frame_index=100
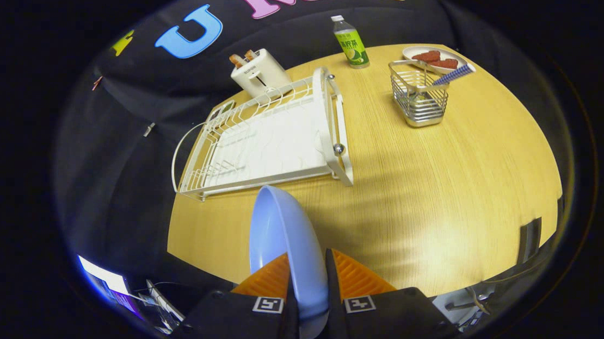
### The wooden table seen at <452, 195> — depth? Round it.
19 cm.

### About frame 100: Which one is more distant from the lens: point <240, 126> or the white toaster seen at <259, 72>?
Point <240, 126>.

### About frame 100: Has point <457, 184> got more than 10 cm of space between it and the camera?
Yes.

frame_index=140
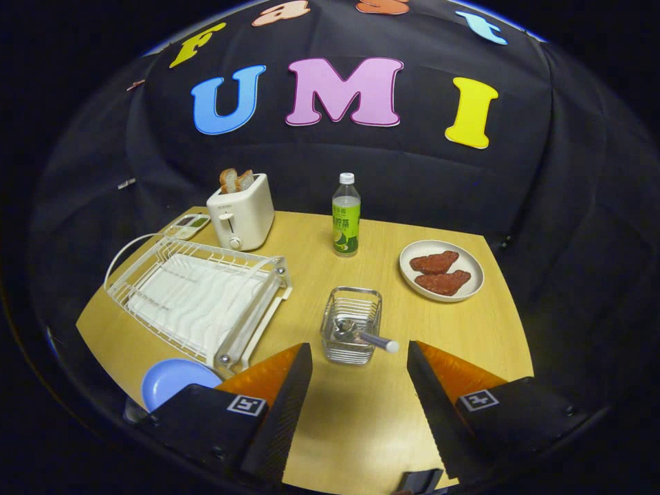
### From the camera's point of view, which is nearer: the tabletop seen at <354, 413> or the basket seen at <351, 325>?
The tabletop.

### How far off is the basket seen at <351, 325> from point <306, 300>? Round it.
12 cm.

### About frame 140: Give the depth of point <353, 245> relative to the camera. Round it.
53 cm.

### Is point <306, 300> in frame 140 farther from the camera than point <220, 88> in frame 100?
No.

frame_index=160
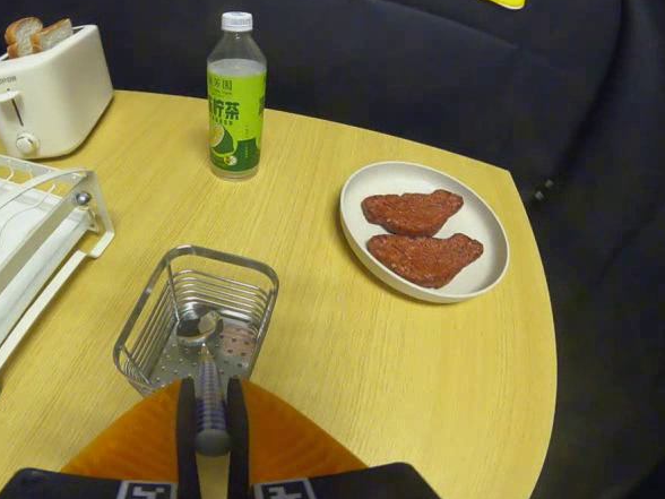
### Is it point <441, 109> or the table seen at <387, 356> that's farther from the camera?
Point <441, 109>.

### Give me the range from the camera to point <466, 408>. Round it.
29 cm.

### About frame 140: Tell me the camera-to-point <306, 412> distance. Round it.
24 cm.

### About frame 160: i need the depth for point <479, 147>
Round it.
70 cm.

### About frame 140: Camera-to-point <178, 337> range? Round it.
34 cm.

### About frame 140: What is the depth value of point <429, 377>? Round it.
9 cm.

